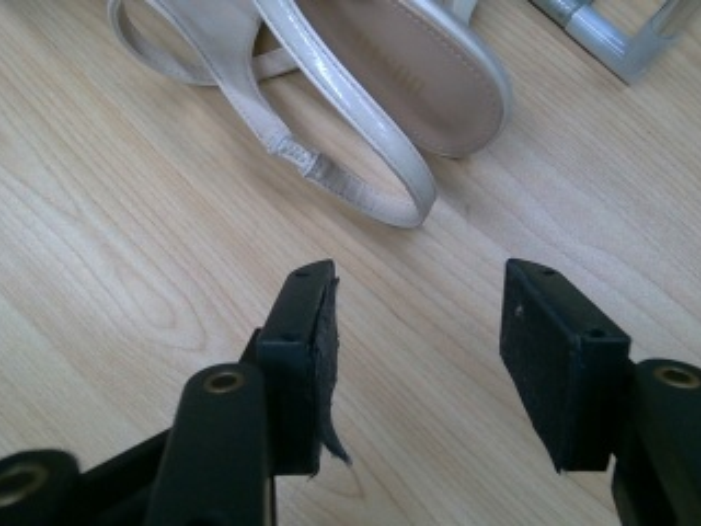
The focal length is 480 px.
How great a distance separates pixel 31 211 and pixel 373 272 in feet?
0.426

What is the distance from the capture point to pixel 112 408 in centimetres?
17.3

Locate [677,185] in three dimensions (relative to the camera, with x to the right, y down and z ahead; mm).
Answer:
(128, -30, 177)

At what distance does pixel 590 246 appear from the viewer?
0.175 metres

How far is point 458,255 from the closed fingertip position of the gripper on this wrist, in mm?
70

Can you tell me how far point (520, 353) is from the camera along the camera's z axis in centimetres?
9.2

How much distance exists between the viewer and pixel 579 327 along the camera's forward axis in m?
0.071

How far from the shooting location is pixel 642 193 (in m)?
0.177

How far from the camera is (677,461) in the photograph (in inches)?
2.02

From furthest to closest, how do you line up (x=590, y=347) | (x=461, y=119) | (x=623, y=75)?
(x=623, y=75), (x=461, y=119), (x=590, y=347)

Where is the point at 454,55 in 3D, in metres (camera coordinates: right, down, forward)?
(0.031, -0.062, 0.141)

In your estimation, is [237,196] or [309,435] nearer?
[309,435]

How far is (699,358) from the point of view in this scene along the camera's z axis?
0.167 m

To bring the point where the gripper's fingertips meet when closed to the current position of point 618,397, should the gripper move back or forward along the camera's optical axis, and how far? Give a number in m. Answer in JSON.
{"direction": "back", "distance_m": 0.042}

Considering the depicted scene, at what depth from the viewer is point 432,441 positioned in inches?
6.56

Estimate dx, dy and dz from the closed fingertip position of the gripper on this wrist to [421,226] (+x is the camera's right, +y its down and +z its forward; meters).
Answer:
(0.011, -0.020, 0.067)

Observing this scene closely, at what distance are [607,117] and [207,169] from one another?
15.8cm

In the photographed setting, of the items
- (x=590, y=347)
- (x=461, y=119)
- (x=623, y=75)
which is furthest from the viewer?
(x=623, y=75)

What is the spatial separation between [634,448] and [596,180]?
0.456 ft

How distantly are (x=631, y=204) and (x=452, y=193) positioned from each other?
70 mm

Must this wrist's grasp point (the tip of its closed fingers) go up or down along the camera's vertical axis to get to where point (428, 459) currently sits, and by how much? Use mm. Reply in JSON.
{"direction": "down", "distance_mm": 63}

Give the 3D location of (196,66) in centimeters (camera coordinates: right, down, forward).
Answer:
(-5.9, -7.5, 18.5)

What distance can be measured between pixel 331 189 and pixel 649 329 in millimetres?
128

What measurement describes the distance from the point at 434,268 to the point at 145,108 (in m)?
0.128

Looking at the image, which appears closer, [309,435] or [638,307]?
[309,435]

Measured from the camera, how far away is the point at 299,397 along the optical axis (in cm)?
7.4

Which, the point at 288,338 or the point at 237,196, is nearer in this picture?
the point at 288,338
